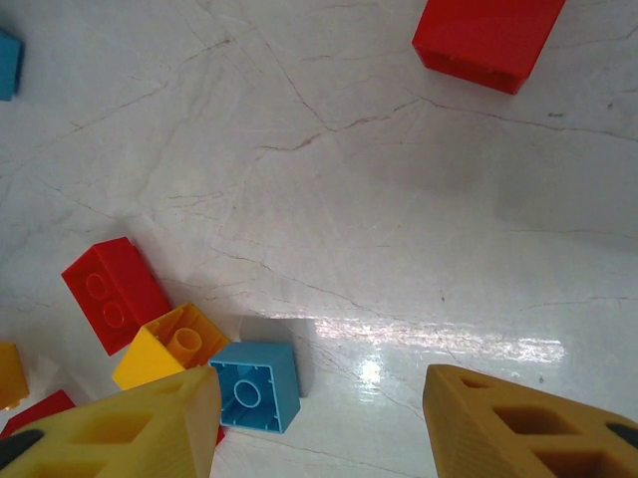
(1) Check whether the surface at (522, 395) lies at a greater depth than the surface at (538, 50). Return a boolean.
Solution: false
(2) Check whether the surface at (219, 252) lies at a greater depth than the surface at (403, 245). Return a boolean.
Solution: true
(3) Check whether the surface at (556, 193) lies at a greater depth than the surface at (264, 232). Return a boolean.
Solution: false
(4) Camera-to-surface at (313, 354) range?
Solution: 17.4 centimetres
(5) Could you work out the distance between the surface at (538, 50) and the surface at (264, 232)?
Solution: 11.6 centimetres
